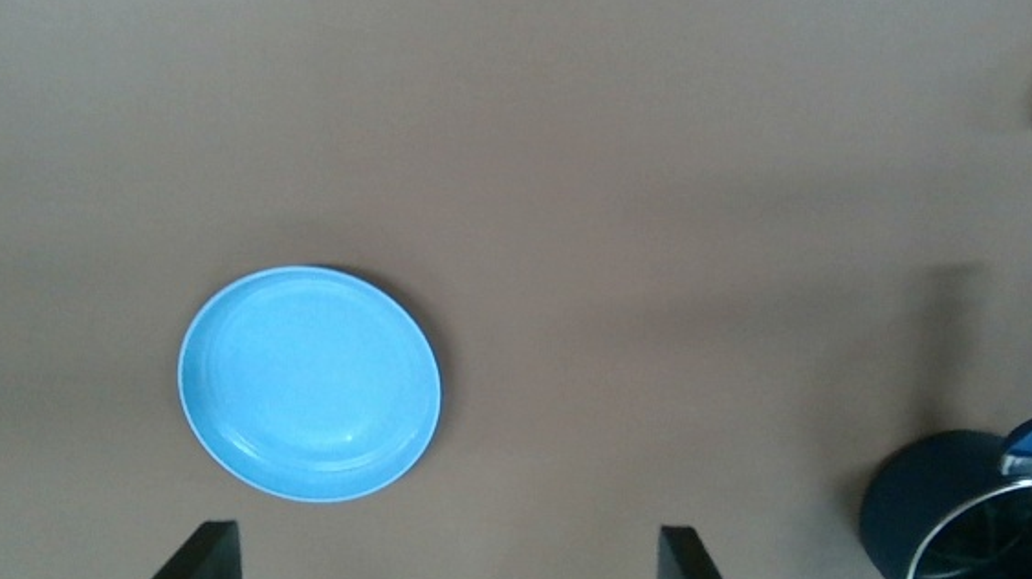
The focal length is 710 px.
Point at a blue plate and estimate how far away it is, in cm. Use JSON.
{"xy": [308, 378], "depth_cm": 55.5}
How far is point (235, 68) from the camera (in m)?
0.485
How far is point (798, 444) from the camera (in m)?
0.590
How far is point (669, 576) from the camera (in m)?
0.135
